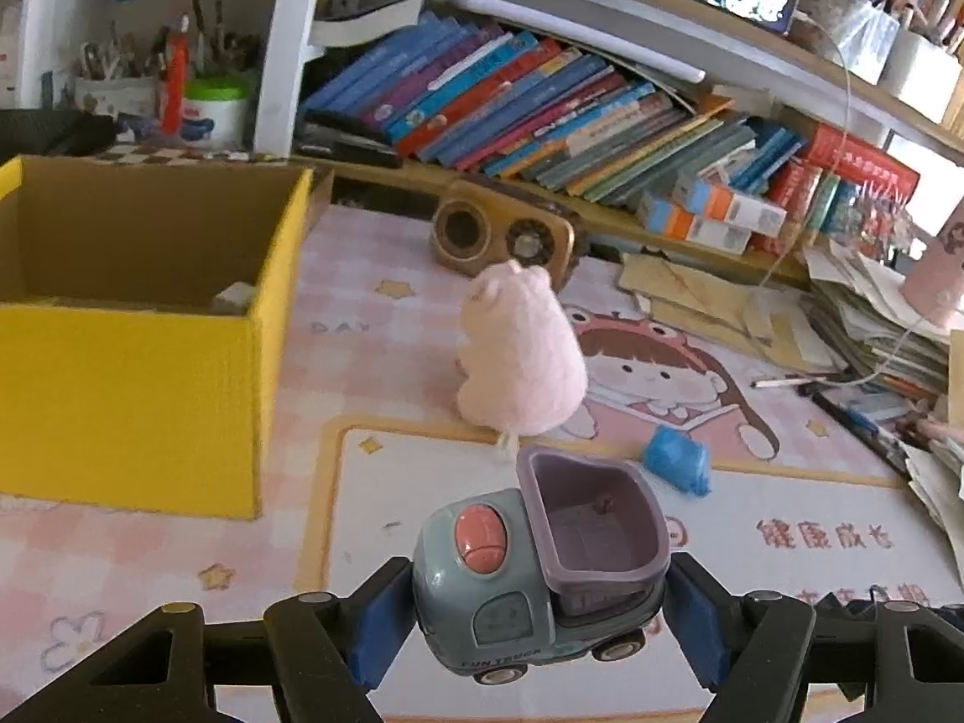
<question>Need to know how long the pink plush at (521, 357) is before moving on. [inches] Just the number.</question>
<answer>4.1</answer>
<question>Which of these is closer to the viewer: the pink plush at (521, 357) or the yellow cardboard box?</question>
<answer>yellow cardboard box</answer>
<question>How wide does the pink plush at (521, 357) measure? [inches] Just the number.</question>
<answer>2.8</answer>
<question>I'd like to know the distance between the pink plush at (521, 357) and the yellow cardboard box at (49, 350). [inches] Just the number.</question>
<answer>10.0</answer>
